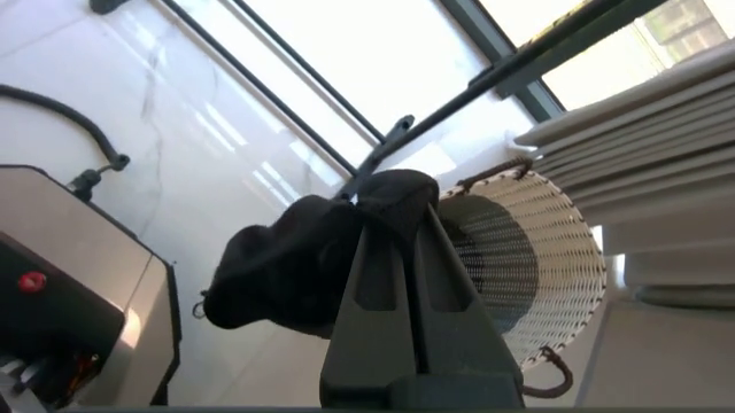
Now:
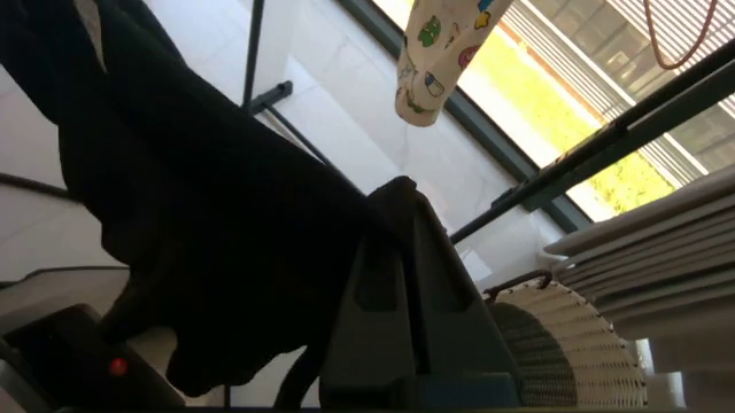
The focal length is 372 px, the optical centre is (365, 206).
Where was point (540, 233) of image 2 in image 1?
[511, 122]
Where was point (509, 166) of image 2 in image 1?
[484, 46]
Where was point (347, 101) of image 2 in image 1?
out of view
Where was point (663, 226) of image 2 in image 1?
[641, 111]
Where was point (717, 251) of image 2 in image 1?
[689, 137]
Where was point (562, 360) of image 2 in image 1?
[527, 250]
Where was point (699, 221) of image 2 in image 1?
[680, 105]
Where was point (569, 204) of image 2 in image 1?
[542, 90]
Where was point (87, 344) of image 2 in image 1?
out of view
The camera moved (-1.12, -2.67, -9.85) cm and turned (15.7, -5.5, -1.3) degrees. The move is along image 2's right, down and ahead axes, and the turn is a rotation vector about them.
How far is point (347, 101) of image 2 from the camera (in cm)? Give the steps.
Match in image 1: out of view, so can't triangulate
Depth by eye: about 126.3 cm
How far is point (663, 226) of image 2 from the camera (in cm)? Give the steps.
Match in image 1: (641, 111)
Lens distortion: small
Without the rotation = (641, 111) rotated by (-15.7, 5.5, 1.3) degrees = (692, 219)
Parallax in x = 692 - 663 = 29 px
Pixels from centre = 692 - 365 = 327 px
Depth = (focal length * move right - pixels from centre * move ahead) / parallax = (372 * (-1.12) - 327 * (-9.85)) / 29 = (-416.64 - (-3220.95)) / 29 = 2804.31 / 29 = 96.7 cm
